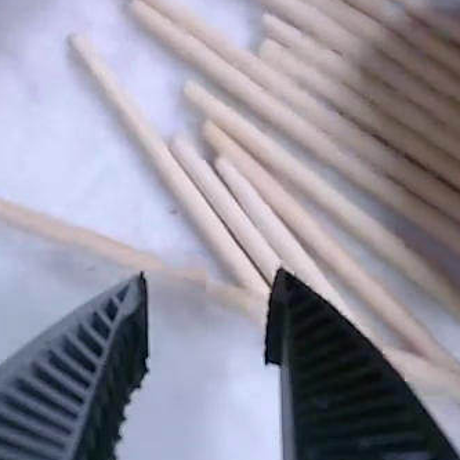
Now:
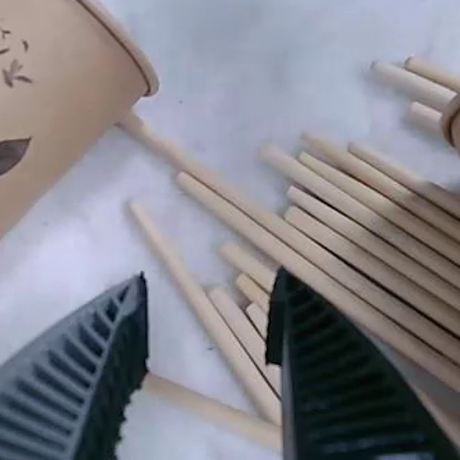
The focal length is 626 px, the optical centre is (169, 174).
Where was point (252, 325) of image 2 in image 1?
[222, 182]
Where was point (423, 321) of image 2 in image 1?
[418, 170]
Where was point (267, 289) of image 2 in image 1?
[237, 139]
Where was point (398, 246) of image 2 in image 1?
[394, 84]
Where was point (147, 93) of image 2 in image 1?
out of view
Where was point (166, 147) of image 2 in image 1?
out of view
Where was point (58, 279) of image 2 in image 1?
out of view
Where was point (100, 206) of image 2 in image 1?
[34, 46]
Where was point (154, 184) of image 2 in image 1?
[99, 17]
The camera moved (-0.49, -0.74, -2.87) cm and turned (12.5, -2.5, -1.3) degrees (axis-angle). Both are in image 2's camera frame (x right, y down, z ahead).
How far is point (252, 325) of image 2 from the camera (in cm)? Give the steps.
In image 1: (222, 182)
Lens distortion: small
With the camera's turn undone = (222, 182) rotated by (-12.5, 2.5, 1.3) degrees = (250, 323)
Shift in x = 250 - 252 = -2 px, too small to triangulate
Depth by eye ≈ 16.0 cm
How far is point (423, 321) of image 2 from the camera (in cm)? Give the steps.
In image 1: (418, 170)
Lens distortion: small
With the camera's turn undone = (418, 170) rotated by (-12.5, 2.5, 1.3) degrees = (455, 316)
Shift in x = 455 - 423 = 32 px
Pixels from centre = 455 - 169 = 286 px
Depth = (focal length * move right - pixels from centre * move ahead) / shift = (626 * (-0.49) - 286 * (-2.87)) / 32 = (-306.74 - (-820.82)) / 32 = 514.08 / 32 = 16.1 cm
